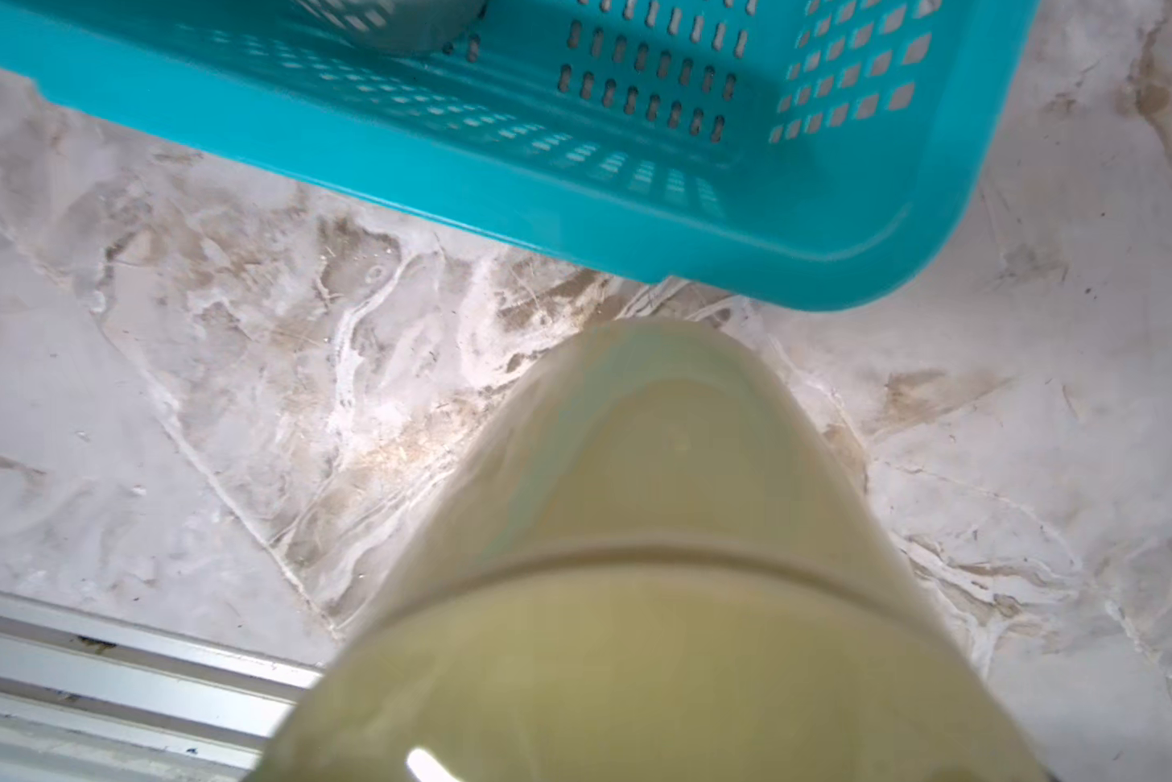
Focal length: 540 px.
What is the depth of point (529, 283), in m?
0.228
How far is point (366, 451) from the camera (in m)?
0.239
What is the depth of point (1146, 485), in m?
0.252
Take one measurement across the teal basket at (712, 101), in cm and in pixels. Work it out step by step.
Real size ≈ 20.5 cm
Opposite edges: (46, 95), (1004, 95)
Size in pixels = 1004 − 46 = 958 px
